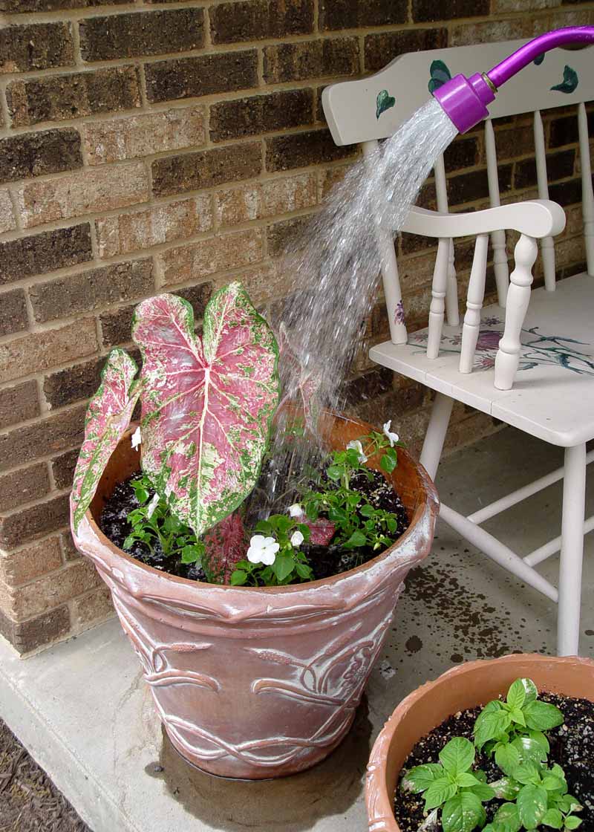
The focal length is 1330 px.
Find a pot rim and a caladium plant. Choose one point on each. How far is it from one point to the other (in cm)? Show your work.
Pot rim: pixel (292, 588), depth ≈ 138.6 cm
Caladium plant: pixel (188, 407), depth ≈ 134.5 cm
Gap across the image ≈ 21.5 cm
Depth gap = 138.6 − 134.5 = 4.1 cm
Distance = √(gap across the image² + depth gap²) = √(21.5² + 4.1²) = 21.9 cm
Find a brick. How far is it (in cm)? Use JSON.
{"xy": [73, 95], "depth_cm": 156.0}
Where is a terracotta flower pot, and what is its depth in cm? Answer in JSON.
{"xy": [260, 639], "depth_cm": 140.8}
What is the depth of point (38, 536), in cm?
172.4
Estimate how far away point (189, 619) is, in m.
1.413
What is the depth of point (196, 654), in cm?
145.0
